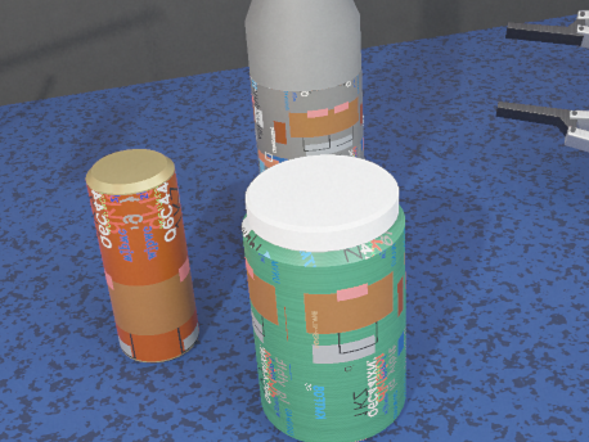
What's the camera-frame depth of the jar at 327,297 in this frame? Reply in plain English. The jar at 327,297 lies at roughly 47 cm from the camera.
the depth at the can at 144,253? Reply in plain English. In camera coordinates, the can at 144,253 has a depth of 55 cm.
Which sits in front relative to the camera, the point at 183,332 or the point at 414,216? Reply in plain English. In the comparison between the point at 183,332 and the point at 414,216, the closer to the camera is the point at 183,332.
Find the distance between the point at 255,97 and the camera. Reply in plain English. The range from the camera to the point at 255,97 is 62 cm.
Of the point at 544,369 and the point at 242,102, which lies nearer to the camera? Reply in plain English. Comparing the point at 544,369 with the point at 242,102, the nearer to the camera is the point at 544,369.
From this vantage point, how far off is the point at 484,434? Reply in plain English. The range from the camera to the point at 484,434 is 53 cm.
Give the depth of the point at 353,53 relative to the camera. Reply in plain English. The point at 353,53 has a depth from the camera of 60 cm.
